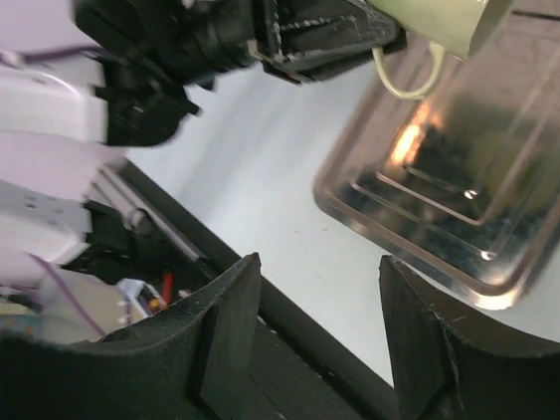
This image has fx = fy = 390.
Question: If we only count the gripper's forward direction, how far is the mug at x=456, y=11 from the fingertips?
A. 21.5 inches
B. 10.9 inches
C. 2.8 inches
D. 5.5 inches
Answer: D.

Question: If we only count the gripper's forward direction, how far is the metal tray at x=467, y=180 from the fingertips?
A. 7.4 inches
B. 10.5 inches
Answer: A.

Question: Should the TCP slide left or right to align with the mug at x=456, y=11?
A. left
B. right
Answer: B.

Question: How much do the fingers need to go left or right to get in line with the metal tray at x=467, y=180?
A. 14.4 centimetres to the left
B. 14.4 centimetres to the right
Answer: B.

